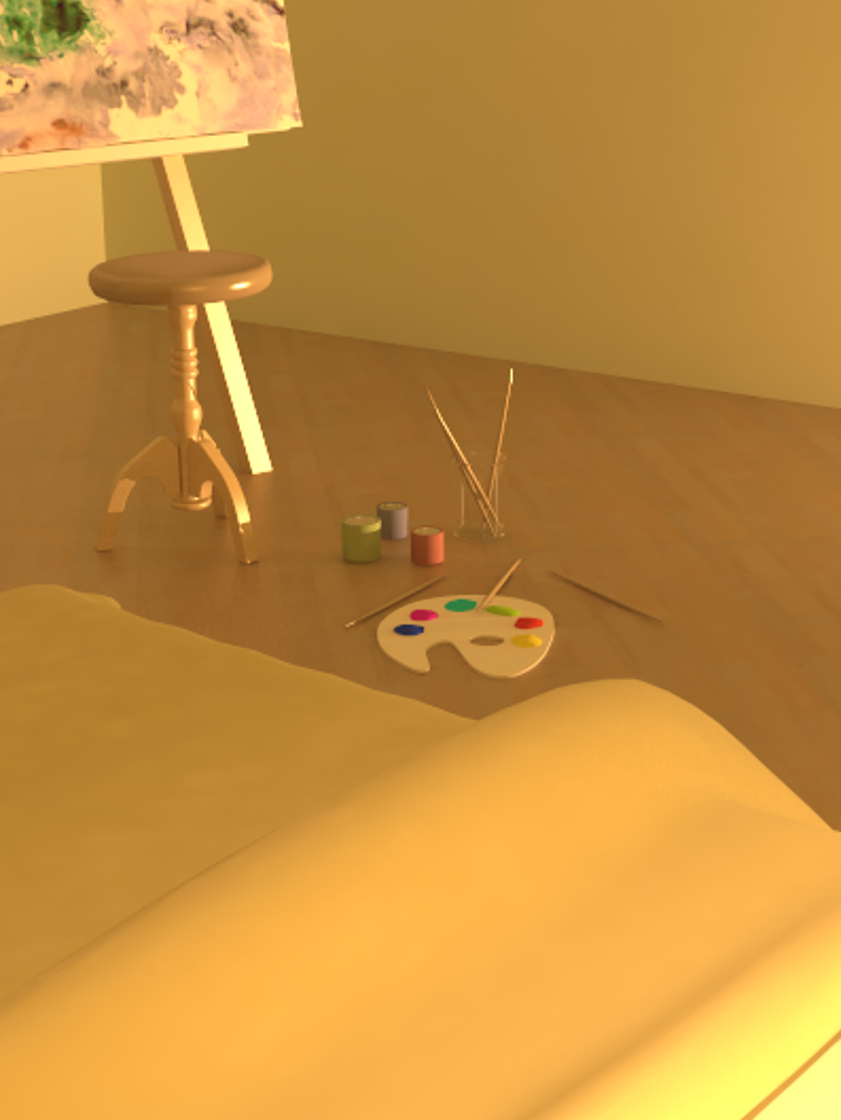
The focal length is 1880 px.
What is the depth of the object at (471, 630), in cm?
313.4
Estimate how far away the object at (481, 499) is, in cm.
362.4
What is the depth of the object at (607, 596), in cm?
327.4
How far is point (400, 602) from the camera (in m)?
3.294
